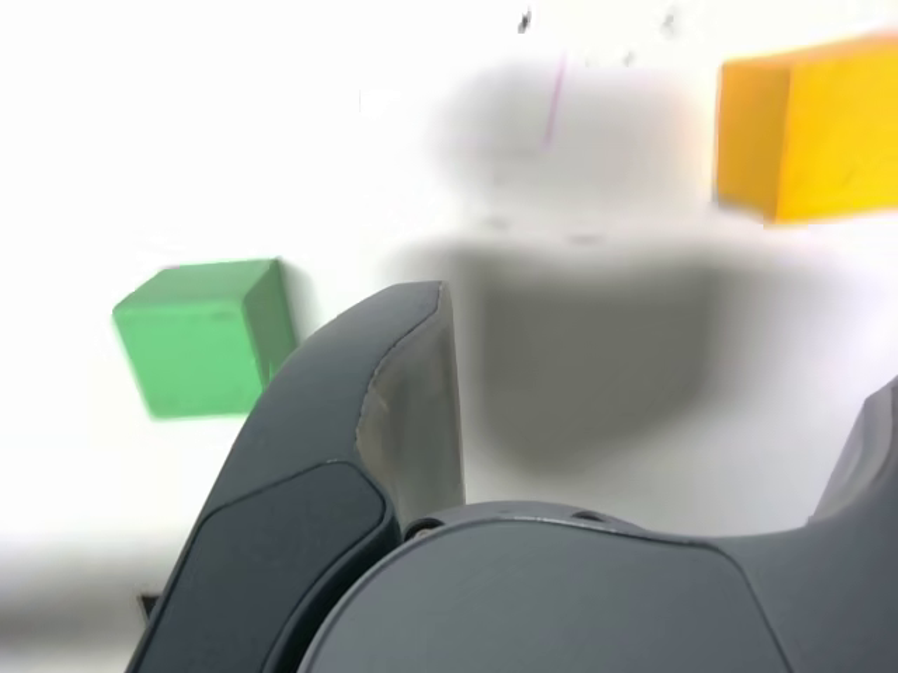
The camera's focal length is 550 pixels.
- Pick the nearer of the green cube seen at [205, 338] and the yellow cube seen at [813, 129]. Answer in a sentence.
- The green cube seen at [205, 338] and the yellow cube seen at [813, 129] differ in depth, and the closer of them is the yellow cube.
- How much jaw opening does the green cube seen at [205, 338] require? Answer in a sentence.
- For the green cube seen at [205, 338], the width is 54 millimetres.
